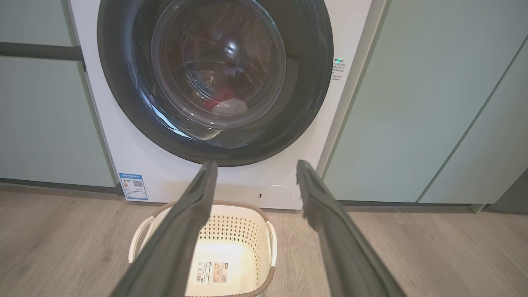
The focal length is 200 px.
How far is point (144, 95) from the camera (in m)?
0.459
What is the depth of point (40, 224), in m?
0.579
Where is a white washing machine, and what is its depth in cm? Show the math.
Position in the image: (217, 72)
Edges: (95, 104), (337, 104)
Apparent span = 337 - 95 = 242 px
Real span: about 59.6 cm
Depth = focal length * real span / apparent span = 200 * 59.6 / 242 = 49.3 cm
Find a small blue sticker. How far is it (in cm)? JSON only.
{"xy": [133, 184], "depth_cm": 62.0}
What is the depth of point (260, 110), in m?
0.496
